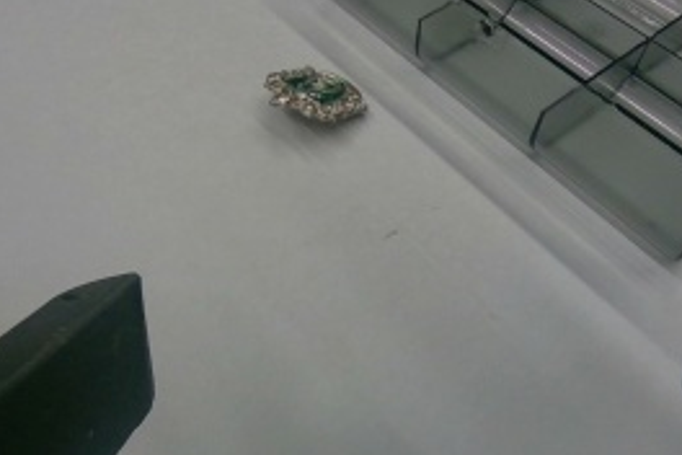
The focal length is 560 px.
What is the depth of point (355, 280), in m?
0.178
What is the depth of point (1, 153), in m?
0.199
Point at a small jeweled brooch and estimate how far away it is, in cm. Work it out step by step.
Pixel: (311, 91)
Edges: (268, 81), (365, 109)
Size in pixels = √((365 - 268)² + (109 - 81)²) = 101 px
Physical size ≈ 3.7 cm
Depth = focal length · physical size / size in pixels = 560 · 3.7 / 101 = 20.5 cm
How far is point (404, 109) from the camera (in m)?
0.217
